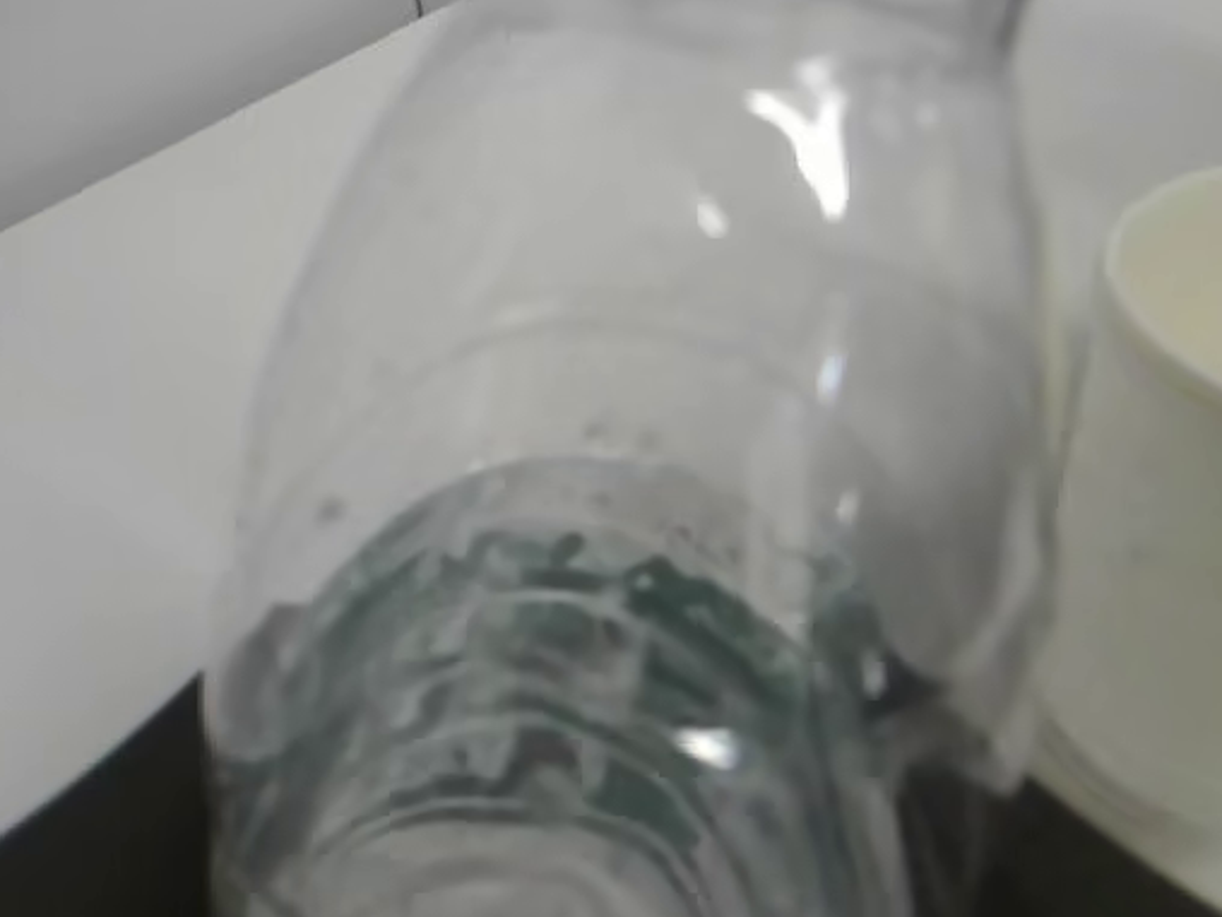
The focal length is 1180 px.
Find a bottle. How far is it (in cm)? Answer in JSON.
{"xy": [754, 237], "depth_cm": 37.5}
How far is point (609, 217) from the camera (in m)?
0.37
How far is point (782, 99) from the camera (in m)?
0.44
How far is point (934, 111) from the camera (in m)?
0.43
